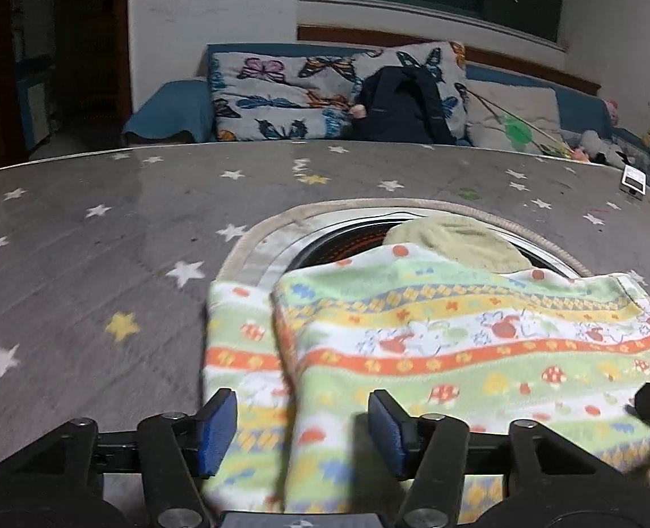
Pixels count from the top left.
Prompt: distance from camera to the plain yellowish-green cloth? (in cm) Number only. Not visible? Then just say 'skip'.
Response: 30

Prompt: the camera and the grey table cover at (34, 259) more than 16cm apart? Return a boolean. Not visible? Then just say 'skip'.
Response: true

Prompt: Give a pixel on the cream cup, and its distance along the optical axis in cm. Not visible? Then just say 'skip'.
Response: skip

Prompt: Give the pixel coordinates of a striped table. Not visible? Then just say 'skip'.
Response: skip

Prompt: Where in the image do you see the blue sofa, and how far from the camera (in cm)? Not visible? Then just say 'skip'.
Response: (171, 110), 116cm

